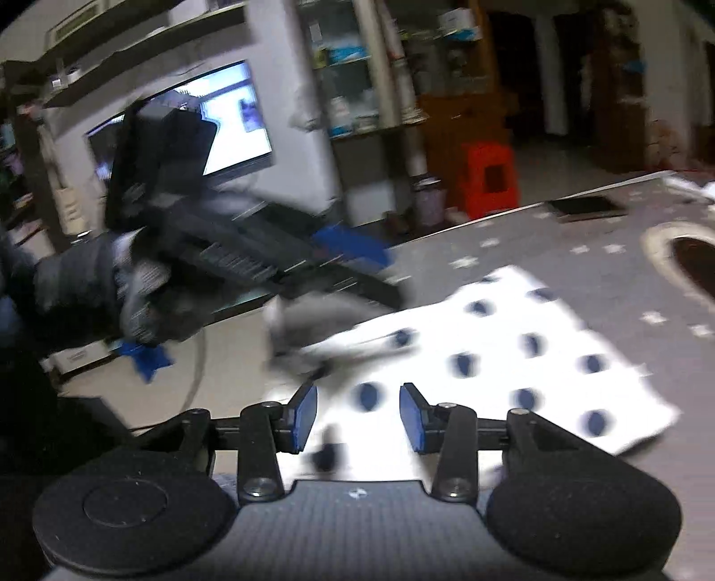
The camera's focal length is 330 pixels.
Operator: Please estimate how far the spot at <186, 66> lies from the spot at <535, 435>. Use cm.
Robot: 209.2 cm.
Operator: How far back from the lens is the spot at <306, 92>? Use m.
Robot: 1.565 m.
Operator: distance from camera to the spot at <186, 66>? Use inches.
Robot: 50.8 in.
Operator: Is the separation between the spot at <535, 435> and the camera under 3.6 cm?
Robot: No.
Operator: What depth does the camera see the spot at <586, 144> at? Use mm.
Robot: 3244 mm.
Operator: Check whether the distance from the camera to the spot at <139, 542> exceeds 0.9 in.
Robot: Yes.
